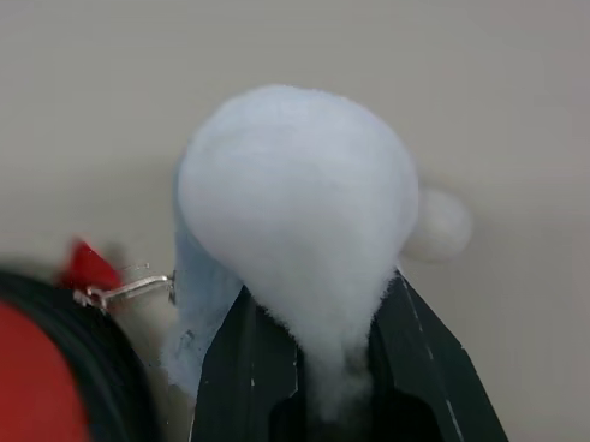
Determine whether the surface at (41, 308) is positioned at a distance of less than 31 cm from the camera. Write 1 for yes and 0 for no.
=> 1
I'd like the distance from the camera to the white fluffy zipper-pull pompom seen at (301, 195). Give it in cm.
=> 6.5 cm
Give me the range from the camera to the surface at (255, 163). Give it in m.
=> 0.066 m
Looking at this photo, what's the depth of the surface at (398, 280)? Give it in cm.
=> 7.4 cm
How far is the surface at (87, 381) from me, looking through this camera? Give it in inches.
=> 5.1 in
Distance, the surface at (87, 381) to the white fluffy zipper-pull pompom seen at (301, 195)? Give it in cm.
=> 10.0 cm
